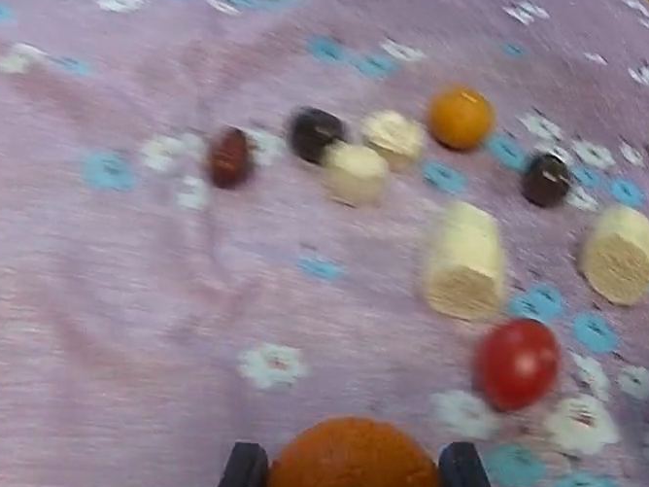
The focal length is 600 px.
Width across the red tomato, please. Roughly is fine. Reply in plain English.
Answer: Somewhere near 3 cm.
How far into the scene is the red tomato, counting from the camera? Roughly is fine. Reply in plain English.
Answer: About 19 cm from the camera.
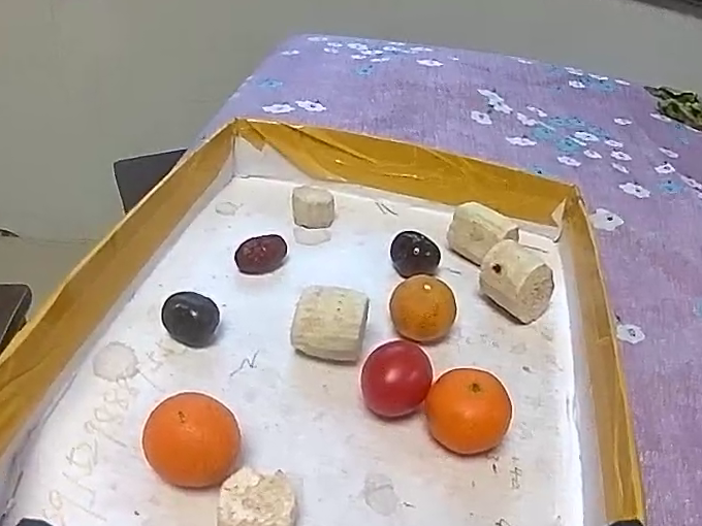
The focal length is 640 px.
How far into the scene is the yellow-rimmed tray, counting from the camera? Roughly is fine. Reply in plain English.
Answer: About 26 cm from the camera.
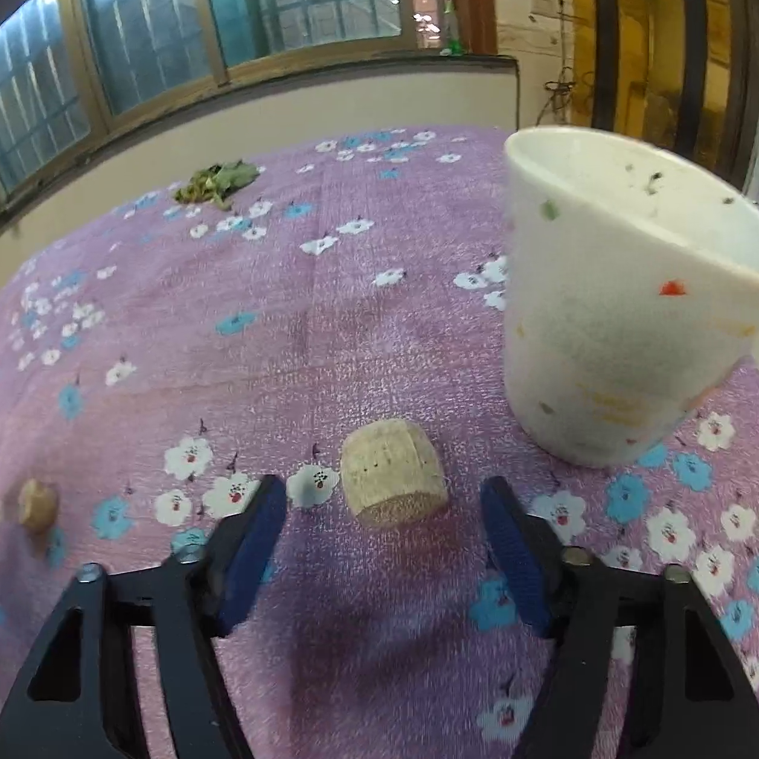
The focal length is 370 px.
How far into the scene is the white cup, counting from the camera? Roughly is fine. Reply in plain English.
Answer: About 6 cm from the camera.
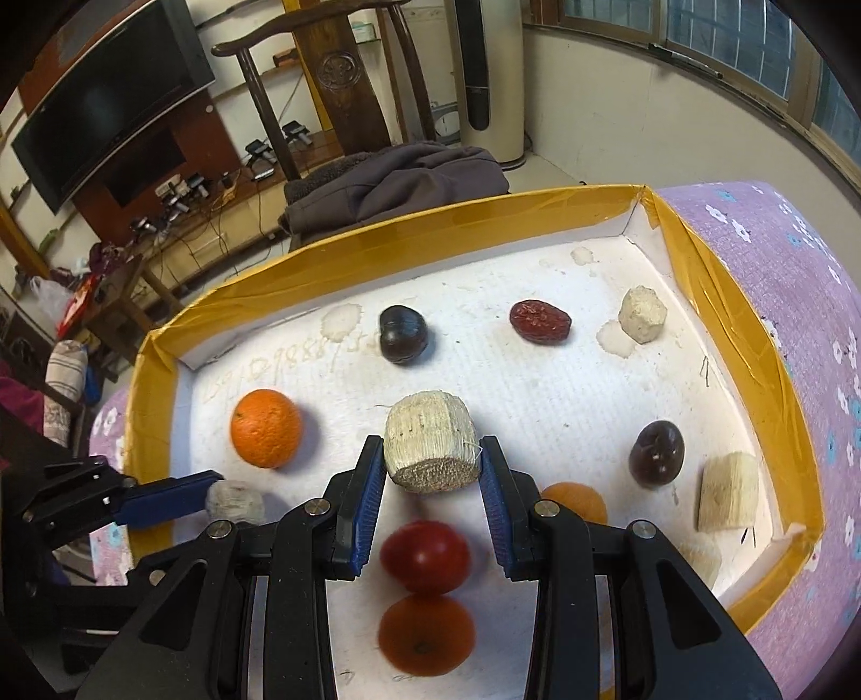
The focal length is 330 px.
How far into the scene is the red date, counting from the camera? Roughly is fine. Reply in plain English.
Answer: About 14 cm from the camera.
